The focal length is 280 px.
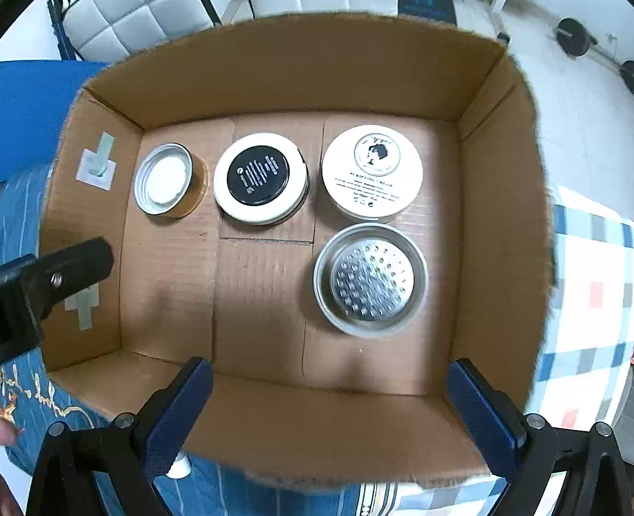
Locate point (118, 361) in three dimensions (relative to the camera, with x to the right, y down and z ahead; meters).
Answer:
(-0.188, 0.092, 0.204)

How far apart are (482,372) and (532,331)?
58mm

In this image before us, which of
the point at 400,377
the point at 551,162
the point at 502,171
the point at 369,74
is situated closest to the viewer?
the point at 551,162

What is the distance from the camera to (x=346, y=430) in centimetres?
15.2

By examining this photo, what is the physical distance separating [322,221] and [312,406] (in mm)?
139

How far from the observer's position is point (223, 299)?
0.226 m

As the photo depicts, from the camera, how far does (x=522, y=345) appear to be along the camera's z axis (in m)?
0.113

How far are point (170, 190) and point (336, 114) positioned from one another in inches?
6.03

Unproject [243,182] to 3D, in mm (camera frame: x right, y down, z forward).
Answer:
(-55, -57, 202)

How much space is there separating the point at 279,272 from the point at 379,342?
0.096m

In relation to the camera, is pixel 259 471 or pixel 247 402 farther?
pixel 247 402

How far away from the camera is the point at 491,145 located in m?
0.155

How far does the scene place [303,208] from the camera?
223 millimetres

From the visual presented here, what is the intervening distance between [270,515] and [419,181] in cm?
35.3

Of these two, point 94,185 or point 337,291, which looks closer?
point 337,291

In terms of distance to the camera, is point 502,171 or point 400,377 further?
point 400,377

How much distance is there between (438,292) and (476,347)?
0.180 ft

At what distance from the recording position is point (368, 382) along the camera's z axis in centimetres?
20.8

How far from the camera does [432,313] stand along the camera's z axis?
206mm

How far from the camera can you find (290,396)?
196 mm

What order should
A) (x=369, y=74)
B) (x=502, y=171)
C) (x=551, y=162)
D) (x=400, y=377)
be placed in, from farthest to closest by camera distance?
1. (x=400, y=377)
2. (x=369, y=74)
3. (x=502, y=171)
4. (x=551, y=162)

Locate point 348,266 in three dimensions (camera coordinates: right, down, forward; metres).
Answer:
(0.018, 0.004, 0.159)

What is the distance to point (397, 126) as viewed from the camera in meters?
0.216
